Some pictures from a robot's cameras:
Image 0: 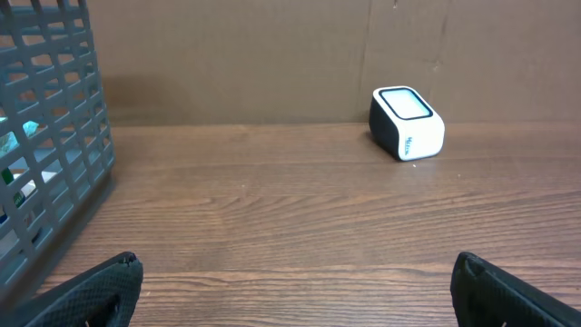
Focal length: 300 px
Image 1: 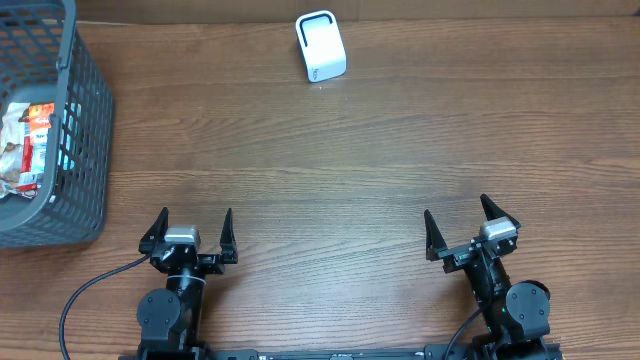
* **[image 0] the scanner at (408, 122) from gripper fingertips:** 43.2cm
